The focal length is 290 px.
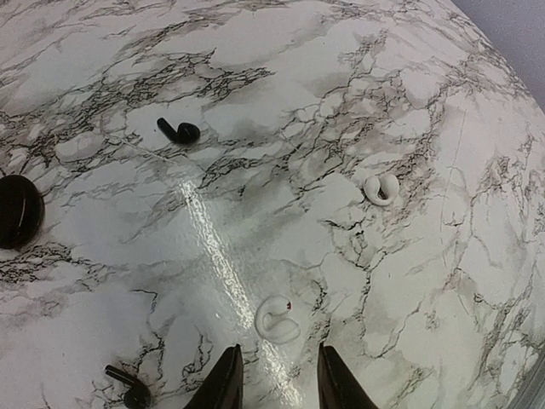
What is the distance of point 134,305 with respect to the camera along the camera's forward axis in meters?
0.146

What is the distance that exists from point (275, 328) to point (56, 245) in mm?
147

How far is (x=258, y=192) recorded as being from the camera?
0.186 m

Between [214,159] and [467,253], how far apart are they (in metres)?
0.221

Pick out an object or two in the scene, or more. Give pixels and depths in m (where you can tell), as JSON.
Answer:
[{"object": "closed black case", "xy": [17, 212]}, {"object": "black earbud", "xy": [180, 129], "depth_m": 0.182}]

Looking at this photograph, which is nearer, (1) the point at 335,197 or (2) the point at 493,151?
(1) the point at 335,197

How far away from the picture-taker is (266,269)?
17.1 cm

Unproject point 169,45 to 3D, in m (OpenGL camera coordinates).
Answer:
(-0.096, 0.145, -0.213)

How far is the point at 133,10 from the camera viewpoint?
0.222 metres

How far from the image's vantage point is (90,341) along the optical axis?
0.132 m

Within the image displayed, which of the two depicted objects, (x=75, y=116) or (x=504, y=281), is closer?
(x=75, y=116)

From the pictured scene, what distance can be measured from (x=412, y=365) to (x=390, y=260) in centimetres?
8.0

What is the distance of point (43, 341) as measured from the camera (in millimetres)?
122

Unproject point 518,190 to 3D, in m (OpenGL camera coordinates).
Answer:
(0.292, 0.024, -0.264)

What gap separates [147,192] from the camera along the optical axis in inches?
6.65

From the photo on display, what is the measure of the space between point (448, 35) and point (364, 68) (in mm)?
261

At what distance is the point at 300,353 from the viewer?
0.518 ft
